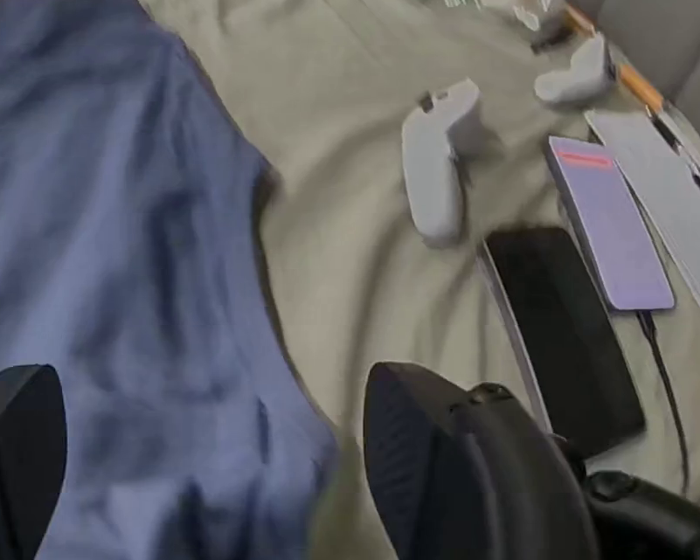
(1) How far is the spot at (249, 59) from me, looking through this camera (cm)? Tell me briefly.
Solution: In this image, the depth of the spot at (249, 59) is roughly 38.4 centimeters.
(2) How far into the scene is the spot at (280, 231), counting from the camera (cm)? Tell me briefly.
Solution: Along the camera's viewing axis, the spot at (280, 231) is 29.9 centimeters out.
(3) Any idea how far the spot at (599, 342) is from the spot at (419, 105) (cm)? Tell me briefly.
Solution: The real-world distance between the spot at (599, 342) and the spot at (419, 105) is approximately 21.4 centimeters.
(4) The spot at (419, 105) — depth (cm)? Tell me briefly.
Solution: Looking through the camera, the spot at (419, 105) is about 36.6 centimeters away.
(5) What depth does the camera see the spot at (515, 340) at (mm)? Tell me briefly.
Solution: From the viewpoint of this photo, the spot at (515, 340) is 292 millimeters away.
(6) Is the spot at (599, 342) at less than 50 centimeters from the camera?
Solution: Yes
